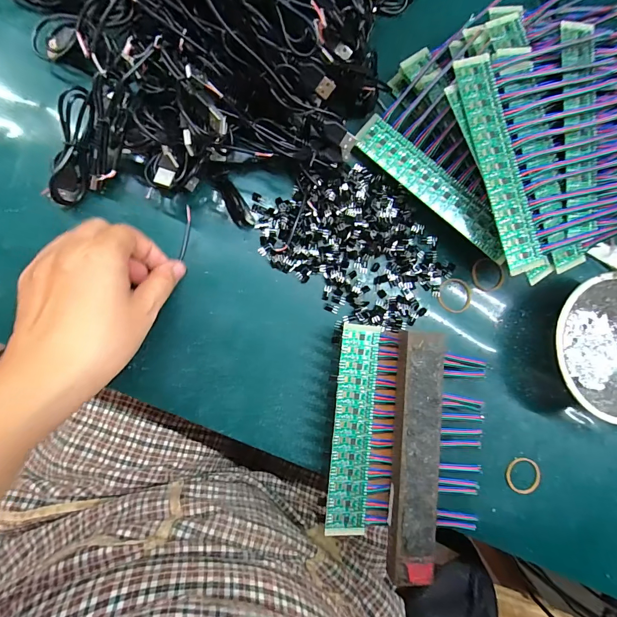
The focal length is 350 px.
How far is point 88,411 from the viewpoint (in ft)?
1.172

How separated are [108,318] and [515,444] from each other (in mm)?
349

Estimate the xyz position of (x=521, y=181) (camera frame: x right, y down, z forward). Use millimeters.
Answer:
(167, -100, 276)

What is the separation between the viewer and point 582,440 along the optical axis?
1.091ft

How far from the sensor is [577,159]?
11.03 inches

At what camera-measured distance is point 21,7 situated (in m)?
0.286

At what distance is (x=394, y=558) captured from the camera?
10.40 inches

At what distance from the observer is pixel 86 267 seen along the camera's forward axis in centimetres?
20.7

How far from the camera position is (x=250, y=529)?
0.992ft

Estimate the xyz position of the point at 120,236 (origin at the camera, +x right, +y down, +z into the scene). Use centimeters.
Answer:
(-12.4, -4.7, 23.0)

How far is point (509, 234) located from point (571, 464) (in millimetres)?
232

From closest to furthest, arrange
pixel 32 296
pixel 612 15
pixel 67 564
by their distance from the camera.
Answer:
pixel 32 296 → pixel 67 564 → pixel 612 15

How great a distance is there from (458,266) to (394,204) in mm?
83

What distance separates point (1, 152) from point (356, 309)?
12.06 inches

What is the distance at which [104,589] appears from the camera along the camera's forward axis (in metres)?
0.227

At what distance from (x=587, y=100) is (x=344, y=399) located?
308mm

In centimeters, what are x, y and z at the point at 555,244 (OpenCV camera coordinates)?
(20.0, -5.2, 28.5)

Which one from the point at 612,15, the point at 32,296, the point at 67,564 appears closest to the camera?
the point at 32,296

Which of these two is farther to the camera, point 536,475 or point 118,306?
point 536,475

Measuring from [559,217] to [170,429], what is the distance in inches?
16.11

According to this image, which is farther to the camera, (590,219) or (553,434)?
(553,434)

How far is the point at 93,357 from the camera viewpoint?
0.661ft

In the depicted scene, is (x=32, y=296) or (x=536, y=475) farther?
(x=536, y=475)
